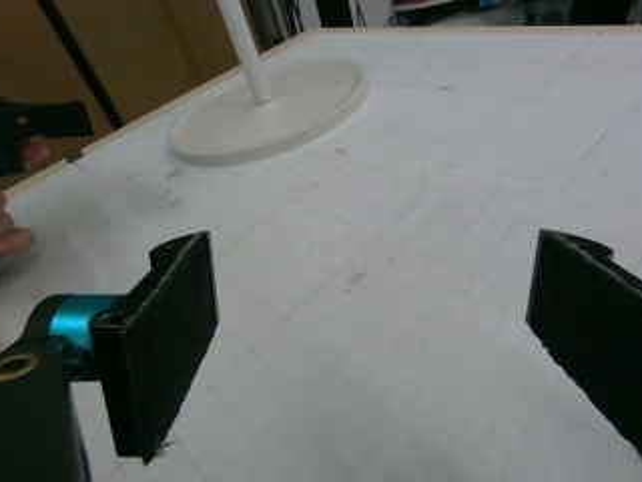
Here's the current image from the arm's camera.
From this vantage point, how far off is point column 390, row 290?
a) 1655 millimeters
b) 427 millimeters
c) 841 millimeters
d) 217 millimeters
d
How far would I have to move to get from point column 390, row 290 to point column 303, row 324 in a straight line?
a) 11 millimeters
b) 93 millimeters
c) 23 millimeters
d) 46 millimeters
d
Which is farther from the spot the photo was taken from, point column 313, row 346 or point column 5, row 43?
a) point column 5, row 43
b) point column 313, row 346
a
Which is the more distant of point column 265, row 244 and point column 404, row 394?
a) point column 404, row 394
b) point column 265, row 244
b
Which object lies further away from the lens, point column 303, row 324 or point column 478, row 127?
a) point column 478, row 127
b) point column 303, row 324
a
